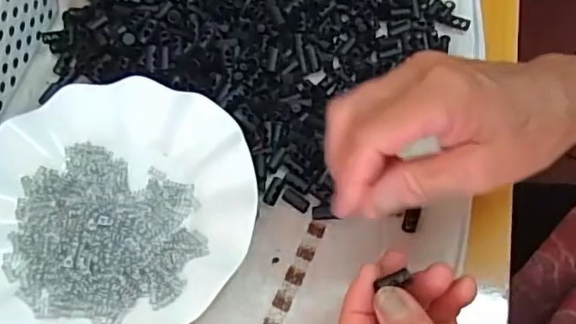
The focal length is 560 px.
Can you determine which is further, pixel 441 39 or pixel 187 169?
pixel 441 39

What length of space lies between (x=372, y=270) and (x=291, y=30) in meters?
0.21

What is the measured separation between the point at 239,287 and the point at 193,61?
164 mm

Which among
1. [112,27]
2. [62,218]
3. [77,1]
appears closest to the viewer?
[62,218]

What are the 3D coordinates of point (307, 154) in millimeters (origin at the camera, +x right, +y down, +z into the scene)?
(13, -5, 371)

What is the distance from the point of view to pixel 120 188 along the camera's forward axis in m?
0.37

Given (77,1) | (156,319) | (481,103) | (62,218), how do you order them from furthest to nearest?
(77,1), (62,218), (156,319), (481,103)

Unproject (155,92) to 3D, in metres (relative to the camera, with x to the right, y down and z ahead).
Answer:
(-0.094, -0.049, 0.391)

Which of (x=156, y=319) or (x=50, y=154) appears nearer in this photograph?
(x=156, y=319)

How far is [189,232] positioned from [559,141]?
0.22 meters

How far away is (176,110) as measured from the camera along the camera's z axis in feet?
1.28

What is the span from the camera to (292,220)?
365mm

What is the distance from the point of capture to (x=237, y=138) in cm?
36.9

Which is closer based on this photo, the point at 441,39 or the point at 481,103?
the point at 481,103

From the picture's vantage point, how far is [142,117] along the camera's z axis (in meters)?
0.39

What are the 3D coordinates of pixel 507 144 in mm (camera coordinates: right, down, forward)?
(104, -8, 266)

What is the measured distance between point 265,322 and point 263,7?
239 mm

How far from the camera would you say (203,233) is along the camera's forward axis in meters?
0.35

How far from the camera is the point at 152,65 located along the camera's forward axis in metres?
0.39

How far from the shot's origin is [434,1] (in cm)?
45.2

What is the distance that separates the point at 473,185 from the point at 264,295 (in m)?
0.14

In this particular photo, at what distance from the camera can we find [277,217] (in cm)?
36.5

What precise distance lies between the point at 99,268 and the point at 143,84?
5.16 inches
